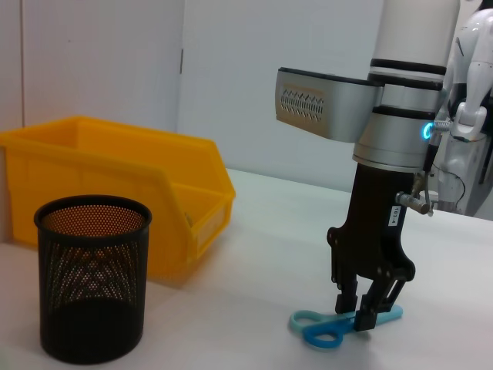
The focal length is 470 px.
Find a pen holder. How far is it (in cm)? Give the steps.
Pixel: (93, 237)
Endpoints: (39, 279), (145, 279)
Size in the image = 145 - 39 = 106 px
Actual size ≈ 7.5 cm
Depth = focal length × actual size / size in the image = 470 × 7.5 / 106 = 33.3 cm
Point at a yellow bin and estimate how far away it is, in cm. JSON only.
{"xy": [75, 156], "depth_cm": 44.7}
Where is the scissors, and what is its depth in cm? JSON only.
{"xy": [334, 325], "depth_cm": 41.9}
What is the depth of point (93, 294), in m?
0.337
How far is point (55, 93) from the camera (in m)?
0.545
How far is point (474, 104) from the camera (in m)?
1.681
